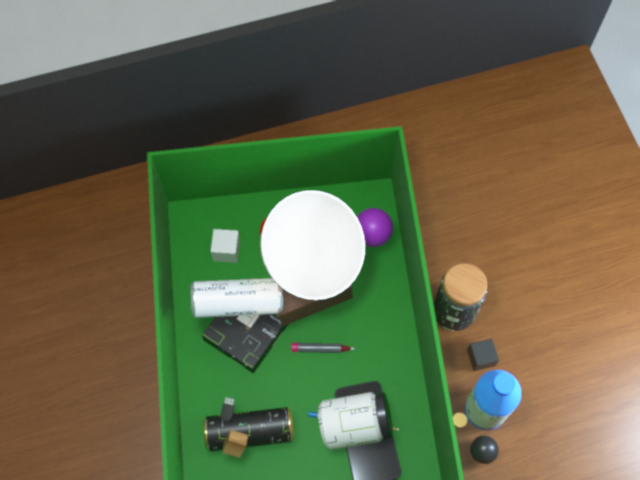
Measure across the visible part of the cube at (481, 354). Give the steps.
Physical span ≈ 4.0 cm
Edge pixels: (469, 358), (495, 351)
Span in the image = √((495 − 469)² + (358 − 351)²) = 27 px
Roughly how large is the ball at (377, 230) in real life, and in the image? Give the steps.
Physical span ≈ 5.9 cm
Edge pixels: (371, 208), (381, 244)
Span in the image = √((381 − 371)² + (244 − 208)²) = 37 px
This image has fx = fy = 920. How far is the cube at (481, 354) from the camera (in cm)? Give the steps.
Distance from the camera = focal length × physical span / span in the image = 920 × 4.0 / 27 = 136.3 cm
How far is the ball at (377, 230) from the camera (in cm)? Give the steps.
Distance from the camera = focal length × physical span / span in the image = 920 × 5.9 / 37 = 146.7 cm
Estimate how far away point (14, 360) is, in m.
1.470
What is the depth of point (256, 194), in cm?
158.2
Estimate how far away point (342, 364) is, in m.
1.464
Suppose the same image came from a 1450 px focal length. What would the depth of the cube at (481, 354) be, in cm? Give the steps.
Distance from the camera = focal length × physical span / span in the image = 1450 × 4.0 / 27 = 214.8 cm
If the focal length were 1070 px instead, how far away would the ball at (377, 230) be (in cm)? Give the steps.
Distance from the camera = focal length × physical span / span in the image = 1070 × 5.9 / 37 = 170.6 cm
